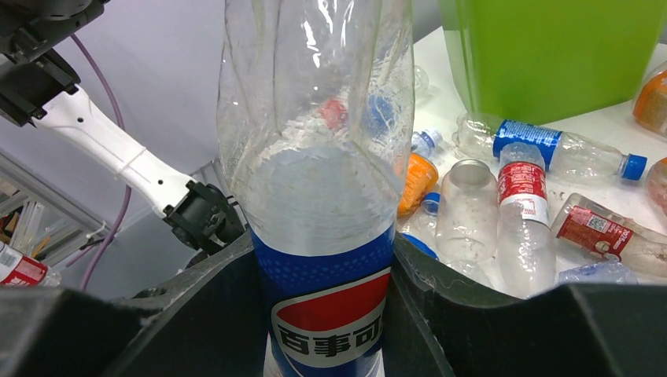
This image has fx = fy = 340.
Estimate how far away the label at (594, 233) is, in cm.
35.9
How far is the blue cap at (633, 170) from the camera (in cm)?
39.4
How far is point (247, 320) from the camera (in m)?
0.10
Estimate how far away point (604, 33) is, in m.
0.43
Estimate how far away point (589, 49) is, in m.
0.44
